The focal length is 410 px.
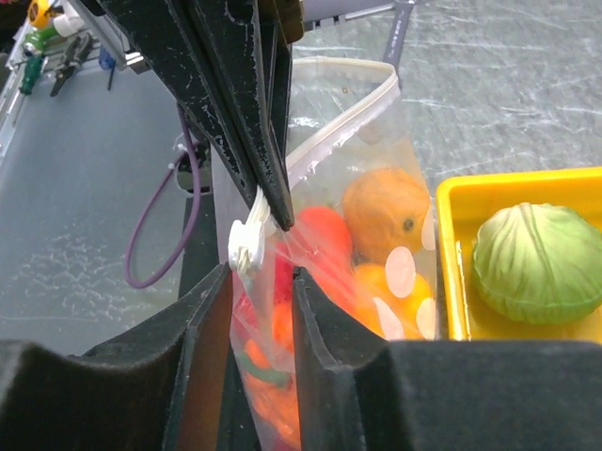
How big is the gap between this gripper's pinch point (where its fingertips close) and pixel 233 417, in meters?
0.291

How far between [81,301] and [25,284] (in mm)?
105

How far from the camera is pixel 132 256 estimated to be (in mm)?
499

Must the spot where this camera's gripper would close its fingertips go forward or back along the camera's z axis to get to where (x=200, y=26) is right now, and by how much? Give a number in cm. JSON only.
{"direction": "back", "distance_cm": 2.8}

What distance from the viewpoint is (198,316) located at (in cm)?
9.3

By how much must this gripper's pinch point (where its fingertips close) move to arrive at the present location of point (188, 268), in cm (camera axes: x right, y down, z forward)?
(-11.7, 3.2, 32.1)

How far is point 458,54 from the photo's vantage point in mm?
530

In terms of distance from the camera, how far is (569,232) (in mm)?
308

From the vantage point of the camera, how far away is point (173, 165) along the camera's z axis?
547 mm

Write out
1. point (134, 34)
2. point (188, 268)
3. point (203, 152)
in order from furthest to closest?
point (203, 152) → point (188, 268) → point (134, 34)

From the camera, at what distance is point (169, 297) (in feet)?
1.502

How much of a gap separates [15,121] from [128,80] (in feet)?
0.780

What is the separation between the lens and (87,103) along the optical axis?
678 millimetres

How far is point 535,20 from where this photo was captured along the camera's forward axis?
52.5 cm

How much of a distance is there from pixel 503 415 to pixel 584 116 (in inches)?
20.50

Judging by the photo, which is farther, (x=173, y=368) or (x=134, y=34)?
(x=134, y=34)

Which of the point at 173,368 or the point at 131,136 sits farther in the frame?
the point at 131,136

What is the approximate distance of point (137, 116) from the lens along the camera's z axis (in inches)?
24.58

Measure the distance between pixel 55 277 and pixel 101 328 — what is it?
115 mm

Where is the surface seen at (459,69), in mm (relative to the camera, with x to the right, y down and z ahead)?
(197, -194, 518)

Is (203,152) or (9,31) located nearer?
(203,152)

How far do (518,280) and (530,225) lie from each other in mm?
43

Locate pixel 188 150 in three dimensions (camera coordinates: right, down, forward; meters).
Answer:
(-0.141, -0.094, 0.503)

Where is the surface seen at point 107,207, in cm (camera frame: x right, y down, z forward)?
(-26.9, -2.5, 54.9)

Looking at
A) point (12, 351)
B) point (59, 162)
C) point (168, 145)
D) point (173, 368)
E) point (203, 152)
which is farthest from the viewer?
point (59, 162)

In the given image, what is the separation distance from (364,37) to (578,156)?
32.0 cm

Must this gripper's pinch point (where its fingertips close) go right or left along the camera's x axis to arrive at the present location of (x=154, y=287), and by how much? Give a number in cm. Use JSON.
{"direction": "left", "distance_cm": 15.8}
